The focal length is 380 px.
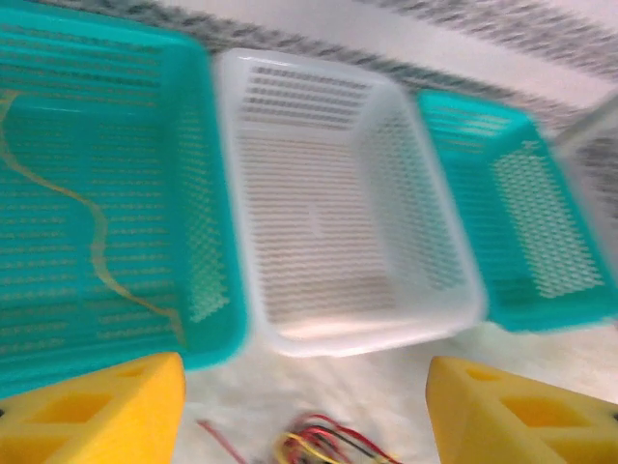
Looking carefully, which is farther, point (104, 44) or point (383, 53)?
point (383, 53)

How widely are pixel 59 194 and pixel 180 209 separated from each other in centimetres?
12.0

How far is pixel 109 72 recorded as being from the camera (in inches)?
16.33

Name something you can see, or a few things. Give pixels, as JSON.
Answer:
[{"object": "single yellow cable", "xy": [97, 227]}]

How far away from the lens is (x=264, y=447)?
368 millimetres

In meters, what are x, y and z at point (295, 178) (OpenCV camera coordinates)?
(-0.009, -0.076, 0.512)

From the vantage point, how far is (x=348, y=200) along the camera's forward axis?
0.531 m

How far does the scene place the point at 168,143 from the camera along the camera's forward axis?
455 millimetres

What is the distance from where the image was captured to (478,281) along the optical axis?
0.422 meters

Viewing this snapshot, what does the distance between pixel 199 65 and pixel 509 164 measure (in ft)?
1.752

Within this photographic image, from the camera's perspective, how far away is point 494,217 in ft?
2.116

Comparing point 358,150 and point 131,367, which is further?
point 358,150

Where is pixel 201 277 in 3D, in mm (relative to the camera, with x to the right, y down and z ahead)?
(-97, 41, 364)

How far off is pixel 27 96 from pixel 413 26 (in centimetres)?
47.6

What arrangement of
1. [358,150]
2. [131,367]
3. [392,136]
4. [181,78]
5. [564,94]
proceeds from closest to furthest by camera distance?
[131,367] < [181,78] < [392,136] < [358,150] < [564,94]

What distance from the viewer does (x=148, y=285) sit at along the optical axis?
385mm

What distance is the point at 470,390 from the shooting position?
7.3cm

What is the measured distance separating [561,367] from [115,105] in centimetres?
71.4
